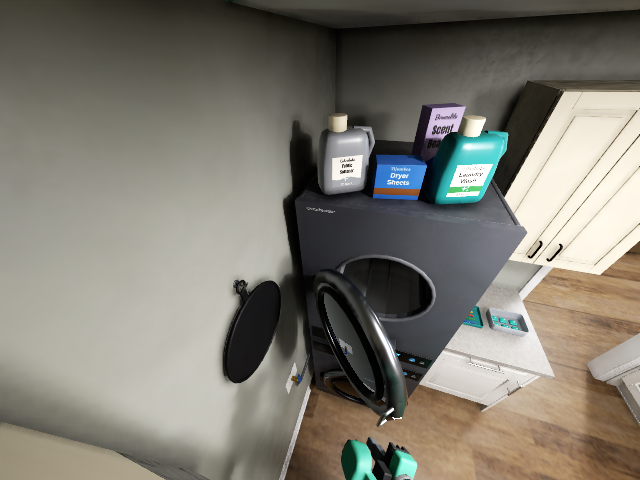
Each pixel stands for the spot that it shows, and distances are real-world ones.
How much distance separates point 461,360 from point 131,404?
1782 millimetres

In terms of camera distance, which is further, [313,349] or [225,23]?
[313,349]

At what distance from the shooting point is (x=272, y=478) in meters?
1.39

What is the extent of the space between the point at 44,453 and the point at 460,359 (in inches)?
73.61

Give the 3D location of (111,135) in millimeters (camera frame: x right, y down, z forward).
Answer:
(-285, -143, 307)

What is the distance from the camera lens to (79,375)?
1.047ft

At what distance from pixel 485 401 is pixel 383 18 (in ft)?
8.23

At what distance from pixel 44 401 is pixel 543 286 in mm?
4094

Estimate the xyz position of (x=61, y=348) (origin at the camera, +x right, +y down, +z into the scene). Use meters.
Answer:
(-0.340, 0.143, 0.295)

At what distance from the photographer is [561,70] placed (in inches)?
37.85

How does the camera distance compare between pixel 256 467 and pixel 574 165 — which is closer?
pixel 574 165

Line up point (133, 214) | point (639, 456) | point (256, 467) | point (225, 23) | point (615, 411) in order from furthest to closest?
point (615, 411) > point (639, 456) > point (256, 467) > point (225, 23) > point (133, 214)

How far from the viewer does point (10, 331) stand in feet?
0.82

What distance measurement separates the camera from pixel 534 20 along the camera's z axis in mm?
901

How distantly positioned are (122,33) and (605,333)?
4.06 meters

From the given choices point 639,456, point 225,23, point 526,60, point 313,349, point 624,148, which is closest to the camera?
point 225,23

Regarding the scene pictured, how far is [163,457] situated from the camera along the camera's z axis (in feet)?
1.64

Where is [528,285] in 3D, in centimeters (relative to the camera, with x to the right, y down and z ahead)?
(152.7, 33.3, 164.2)

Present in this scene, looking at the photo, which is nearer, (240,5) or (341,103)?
(240,5)

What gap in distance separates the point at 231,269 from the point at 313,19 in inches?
33.86

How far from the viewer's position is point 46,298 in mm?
273

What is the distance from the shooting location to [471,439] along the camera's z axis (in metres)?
1.75

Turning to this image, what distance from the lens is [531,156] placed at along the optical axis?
905mm
